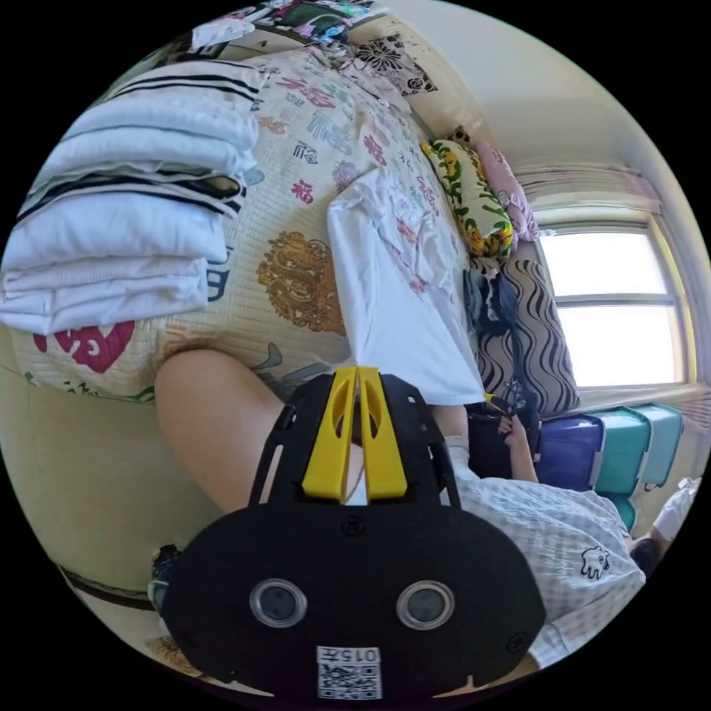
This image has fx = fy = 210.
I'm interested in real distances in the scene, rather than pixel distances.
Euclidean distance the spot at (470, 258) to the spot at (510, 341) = 76.3 cm
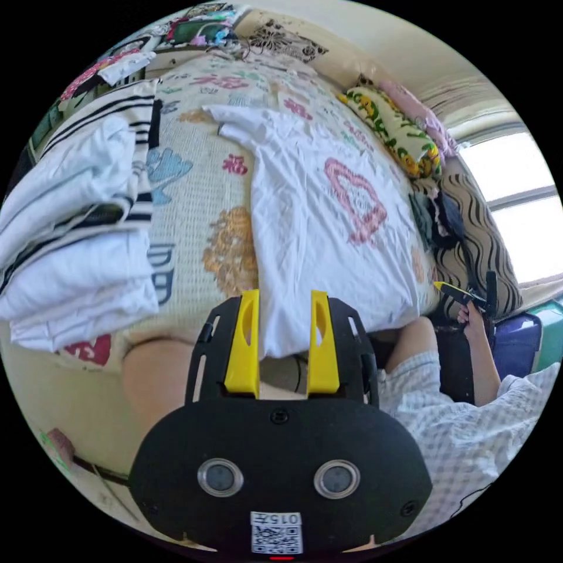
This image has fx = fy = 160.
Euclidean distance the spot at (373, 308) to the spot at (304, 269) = 25.6 cm
